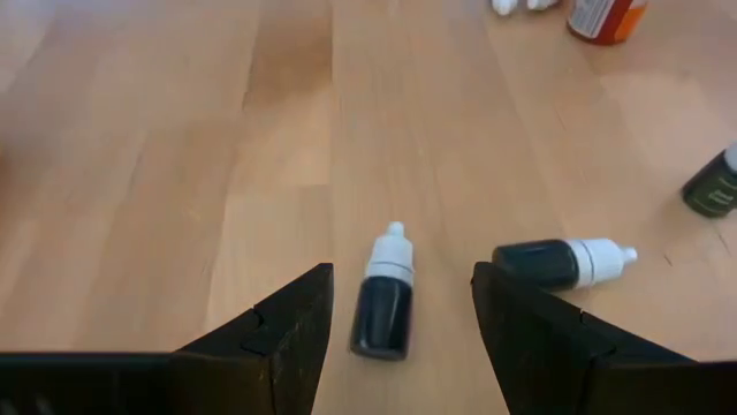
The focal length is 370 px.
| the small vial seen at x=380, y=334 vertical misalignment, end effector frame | Down: 20mm |
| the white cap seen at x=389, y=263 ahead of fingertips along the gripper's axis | 16mm |
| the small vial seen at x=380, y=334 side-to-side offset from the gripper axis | Left: 7mm |
